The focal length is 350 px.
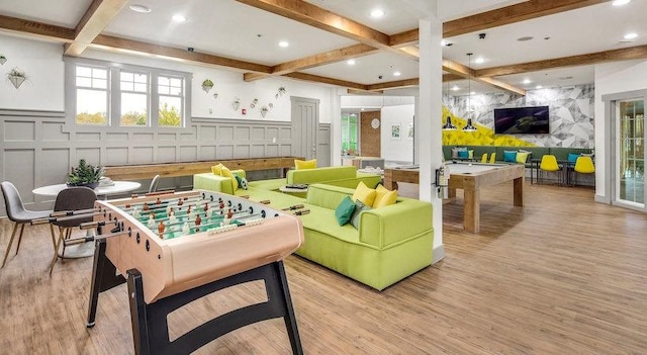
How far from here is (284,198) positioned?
4.87m

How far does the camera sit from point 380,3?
414 centimetres

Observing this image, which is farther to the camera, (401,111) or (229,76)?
(401,111)

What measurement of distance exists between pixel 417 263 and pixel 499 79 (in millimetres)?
7763

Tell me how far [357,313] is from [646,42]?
6823mm

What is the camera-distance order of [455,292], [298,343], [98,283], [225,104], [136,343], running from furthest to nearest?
[225,104], [455,292], [98,283], [298,343], [136,343]

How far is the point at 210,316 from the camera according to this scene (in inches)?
104

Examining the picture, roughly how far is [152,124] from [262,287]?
5.17m

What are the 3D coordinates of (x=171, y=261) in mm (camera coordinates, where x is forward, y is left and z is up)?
(1481, 645, -356)

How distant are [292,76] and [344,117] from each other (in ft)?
24.0

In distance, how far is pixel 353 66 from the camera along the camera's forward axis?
7.75m

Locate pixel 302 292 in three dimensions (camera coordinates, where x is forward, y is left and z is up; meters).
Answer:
(3.01, 0.18, -0.99)

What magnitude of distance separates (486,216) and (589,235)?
4.74 feet

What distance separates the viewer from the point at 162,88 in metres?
7.14

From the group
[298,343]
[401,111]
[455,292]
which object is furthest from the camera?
[401,111]

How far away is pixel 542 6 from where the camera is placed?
3852mm

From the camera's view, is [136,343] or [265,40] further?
[265,40]

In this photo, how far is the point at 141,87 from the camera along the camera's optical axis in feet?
22.5

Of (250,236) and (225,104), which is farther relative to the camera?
(225,104)

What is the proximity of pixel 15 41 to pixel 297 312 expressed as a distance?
6.25m

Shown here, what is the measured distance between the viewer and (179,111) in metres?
7.40

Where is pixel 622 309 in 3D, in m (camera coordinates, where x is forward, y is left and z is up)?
(2.66, -2.27, -1.01)

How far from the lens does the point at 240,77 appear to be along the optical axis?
829 centimetres
